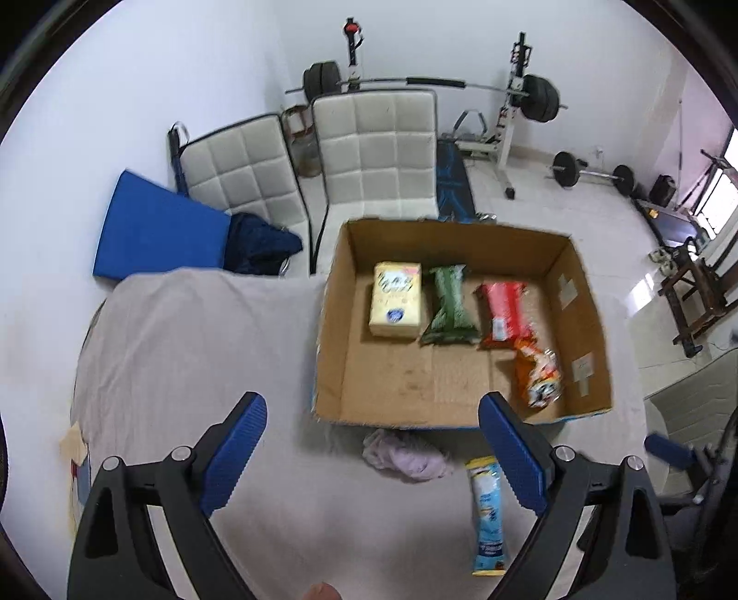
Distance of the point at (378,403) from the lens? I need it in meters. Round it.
about 0.34 metres

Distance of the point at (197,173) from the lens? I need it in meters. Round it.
about 0.70 metres

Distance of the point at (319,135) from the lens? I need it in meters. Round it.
about 0.74 metres

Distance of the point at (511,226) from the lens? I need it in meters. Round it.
about 0.33 metres

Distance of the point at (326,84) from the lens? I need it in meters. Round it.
about 1.09 metres

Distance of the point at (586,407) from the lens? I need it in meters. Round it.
about 0.26 metres

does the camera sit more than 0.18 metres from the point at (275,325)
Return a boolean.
true

